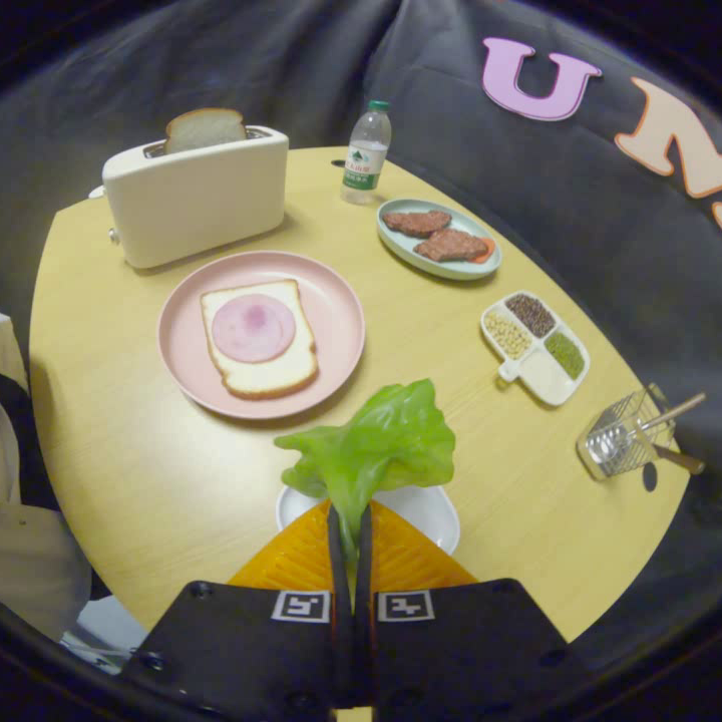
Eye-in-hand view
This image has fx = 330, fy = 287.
Do you know how wide the bread seen at (265,379) is (inches)? Just the number.
Answer: 3.8
Estimate how far from the lens the cream toaster is. Answer in inches. Just the number.
Answer: 10.8
Estimate the real-world distance between the bread seen at (265,379) and the small bottle seen at (372,131). Answer in inches. Just the number.
Answer: 17.0
